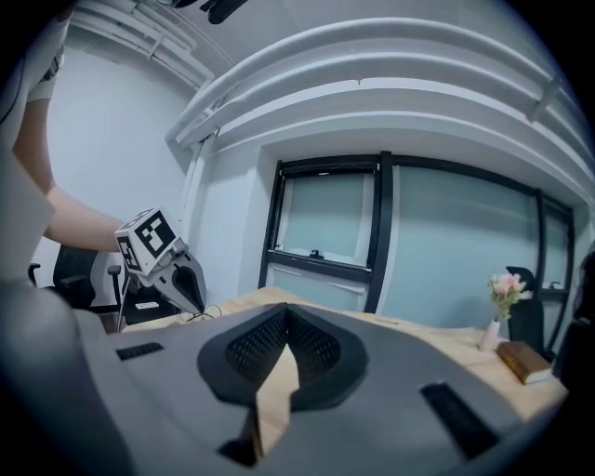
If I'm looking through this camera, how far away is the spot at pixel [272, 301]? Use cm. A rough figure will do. Its depth is about 66 cm.
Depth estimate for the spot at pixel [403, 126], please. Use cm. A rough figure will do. The depth is 57 cm.
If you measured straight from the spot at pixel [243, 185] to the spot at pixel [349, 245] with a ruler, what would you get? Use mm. Close to 963 mm.
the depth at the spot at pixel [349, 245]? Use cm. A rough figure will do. About 100 cm.
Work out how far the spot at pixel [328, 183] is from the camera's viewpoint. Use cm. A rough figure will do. About 110 cm.
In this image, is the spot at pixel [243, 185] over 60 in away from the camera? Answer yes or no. No.
